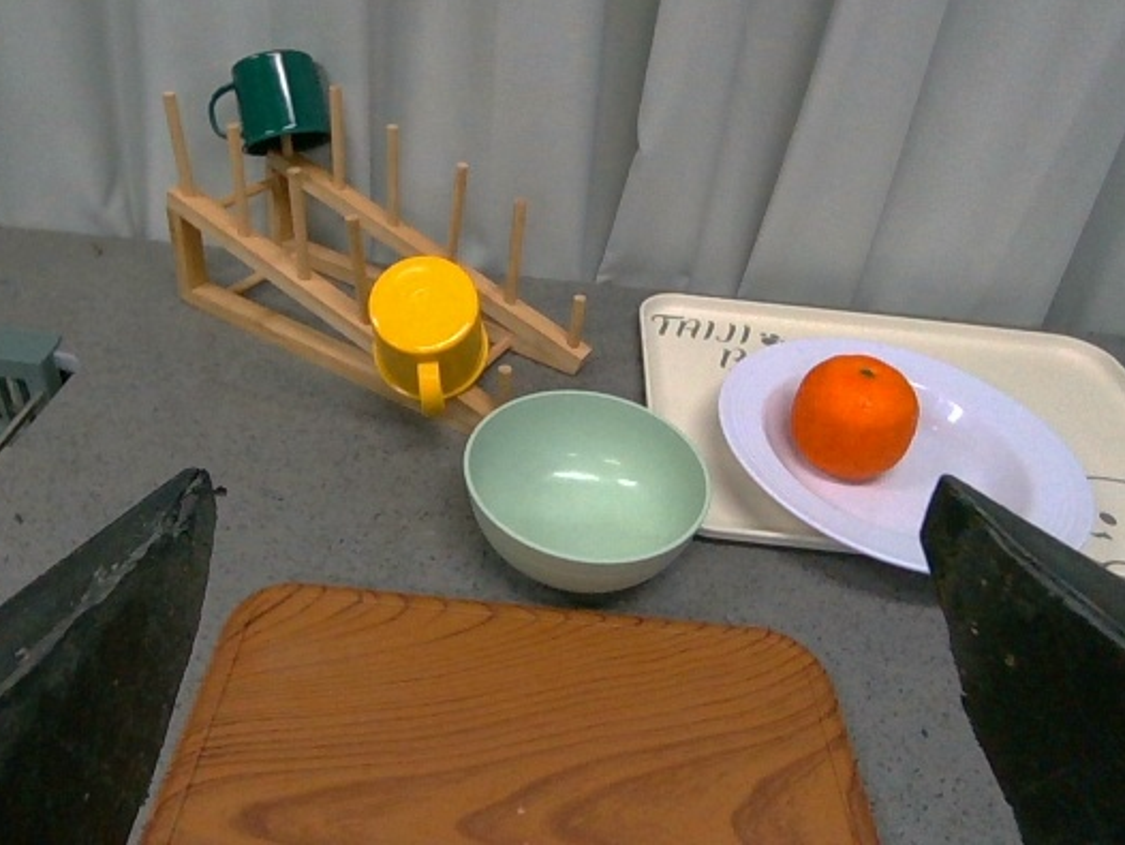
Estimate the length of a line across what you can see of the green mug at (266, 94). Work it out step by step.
Real size: about 7.2 cm
Endpoints: (262, 54), (271, 145)
Size in pixels = sqrt((271 - 262)^2 + (145 - 54)^2) = 91 px
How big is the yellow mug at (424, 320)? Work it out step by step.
Real size: about 9.4 cm
Endpoints: (411, 257), (443, 408)
Size in pixels = sqrt((443 - 411)^2 + (408 - 257)^2) = 154 px
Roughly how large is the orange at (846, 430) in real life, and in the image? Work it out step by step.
Real size: about 7.8 cm
Endpoints: (825, 473), (881, 362)
Size in pixels = sqrt((881 - 825)^2 + (473 - 362)^2) = 124 px
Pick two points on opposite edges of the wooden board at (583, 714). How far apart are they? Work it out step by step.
Real size: about 30.3 cm
Endpoints: (193, 714), (839, 714)
Size in pixels = 839 - 193 = 646 px
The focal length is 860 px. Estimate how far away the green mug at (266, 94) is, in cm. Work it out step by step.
Distance from the camera = focal length * real size / size in pixels = 860 * 7.2 / 91 = 68.0 cm
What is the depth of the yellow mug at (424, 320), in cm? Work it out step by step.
Distance from the camera = focal length * real size / size in pixels = 860 * 9.4 / 154 = 52.5 cm
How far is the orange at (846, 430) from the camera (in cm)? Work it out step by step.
Distance from the camera = focal length * real size / size in pixels = 860 * 7.8 / 124 = 54.1 cm
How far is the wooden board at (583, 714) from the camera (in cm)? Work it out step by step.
Distance from the camera = focal length * real size / size in pixels = 860 * 30.3 / 646 = 40.3 cm
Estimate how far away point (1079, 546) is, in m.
0.50
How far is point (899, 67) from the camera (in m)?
0.63
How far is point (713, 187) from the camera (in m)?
0.72
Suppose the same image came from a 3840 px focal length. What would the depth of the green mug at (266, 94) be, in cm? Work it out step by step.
Distance from the camera = focal length * real size / size in pixels = 3840 * 7.2 / 91 = 303.8 cm
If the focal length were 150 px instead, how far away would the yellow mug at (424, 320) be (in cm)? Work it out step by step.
Distance from the camera = focal length * real size / size in pixels = 150 * 9.4 / 154 = 9.2 cm
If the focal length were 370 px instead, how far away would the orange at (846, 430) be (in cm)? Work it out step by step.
Distance from the camera = focal length * real size / size in pixels = 370 * 7.8 / 124 = 23.3 cm
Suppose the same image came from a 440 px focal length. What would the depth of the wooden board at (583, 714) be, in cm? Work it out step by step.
Distance from the camera = focal length * real size / size in pixels = 440 * 30.3 / 646 = 20.6 cm
